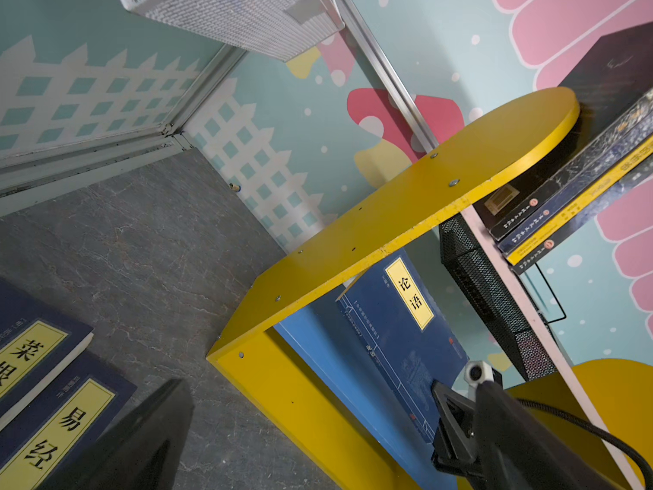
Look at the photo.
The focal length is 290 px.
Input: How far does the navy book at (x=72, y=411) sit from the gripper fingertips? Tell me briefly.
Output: About 32.6 cm straight-line.
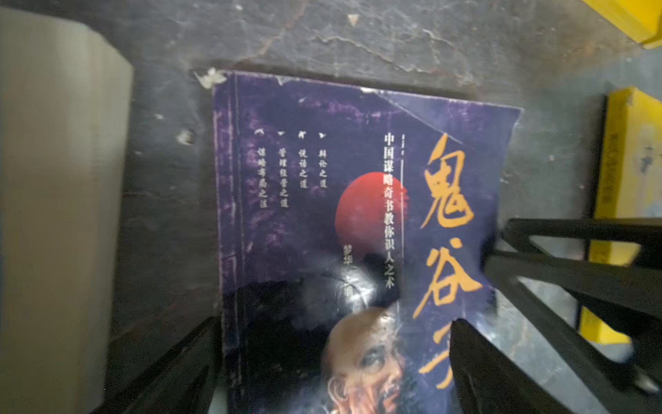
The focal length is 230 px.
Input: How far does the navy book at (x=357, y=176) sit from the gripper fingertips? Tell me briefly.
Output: About 6.2 cm straight-line.
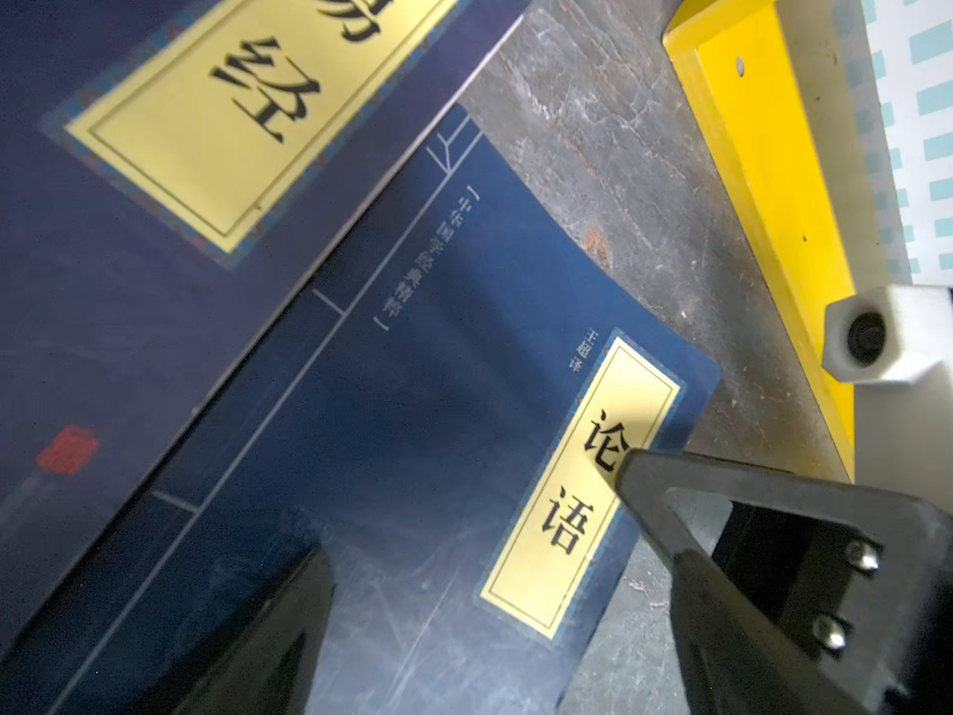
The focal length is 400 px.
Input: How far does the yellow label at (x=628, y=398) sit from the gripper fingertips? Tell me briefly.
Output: About 7.1 cm straight-line.
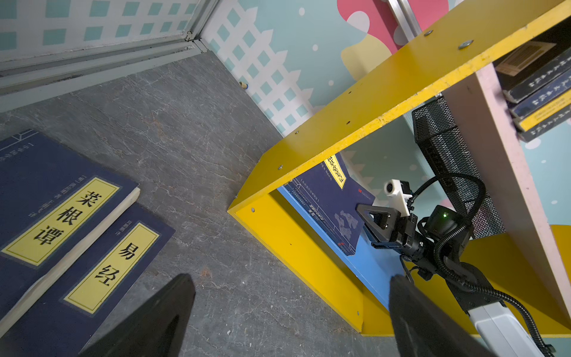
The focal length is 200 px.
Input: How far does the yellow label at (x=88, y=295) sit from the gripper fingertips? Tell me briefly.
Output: About 25.5 cm straight-line.
